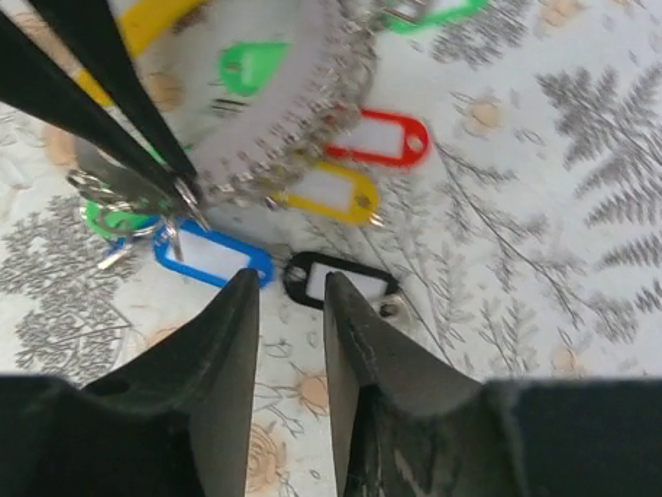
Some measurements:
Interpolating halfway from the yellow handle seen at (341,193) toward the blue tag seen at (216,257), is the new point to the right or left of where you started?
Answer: left
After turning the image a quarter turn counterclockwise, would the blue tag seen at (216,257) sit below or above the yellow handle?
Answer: below
